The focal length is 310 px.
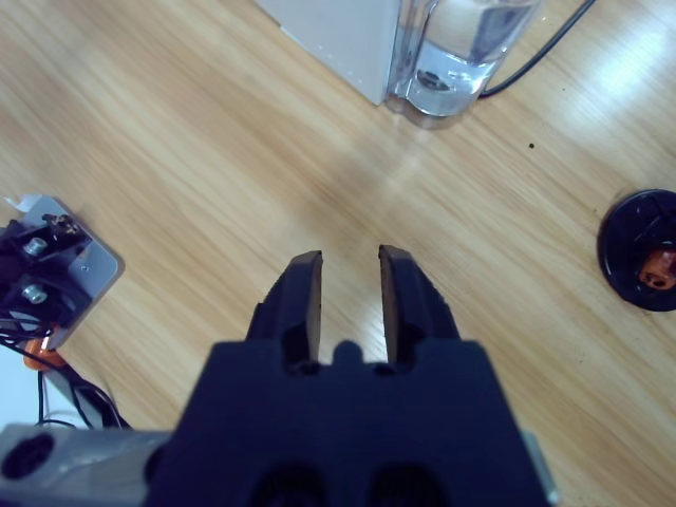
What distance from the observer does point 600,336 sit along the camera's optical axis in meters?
0.283

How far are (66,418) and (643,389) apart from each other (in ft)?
1.795

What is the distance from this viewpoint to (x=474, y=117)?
0.965 feet

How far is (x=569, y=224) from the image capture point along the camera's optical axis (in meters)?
0.287

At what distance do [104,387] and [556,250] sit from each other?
0.440 meters

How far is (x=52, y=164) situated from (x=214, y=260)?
0.193 metres

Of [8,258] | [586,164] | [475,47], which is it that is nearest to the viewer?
[475,47]

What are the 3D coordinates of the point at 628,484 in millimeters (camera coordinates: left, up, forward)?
(-260, -200, 276)

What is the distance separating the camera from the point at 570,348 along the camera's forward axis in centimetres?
28.3

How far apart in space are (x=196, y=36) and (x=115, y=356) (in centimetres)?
31.9

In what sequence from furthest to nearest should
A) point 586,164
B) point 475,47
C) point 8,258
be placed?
point 586,164
point 8,258
point 475,47

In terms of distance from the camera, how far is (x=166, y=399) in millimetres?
291

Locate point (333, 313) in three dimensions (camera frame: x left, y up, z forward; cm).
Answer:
(1.3, -4.2, 29.0)

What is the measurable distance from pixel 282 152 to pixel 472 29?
0.595ft

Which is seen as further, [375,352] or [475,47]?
[375,352]

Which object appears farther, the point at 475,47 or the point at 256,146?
the point at 256,146

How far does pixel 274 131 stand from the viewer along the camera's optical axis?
0.979ft

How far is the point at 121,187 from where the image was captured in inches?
11.80

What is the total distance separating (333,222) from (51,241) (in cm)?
24.8

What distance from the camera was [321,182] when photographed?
29.5 centimetres

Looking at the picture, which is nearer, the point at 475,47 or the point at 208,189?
the point at 475,47

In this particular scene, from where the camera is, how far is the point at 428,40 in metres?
0.201

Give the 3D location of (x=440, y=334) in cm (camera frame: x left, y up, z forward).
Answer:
(-2.2, -1.5, 7.3)
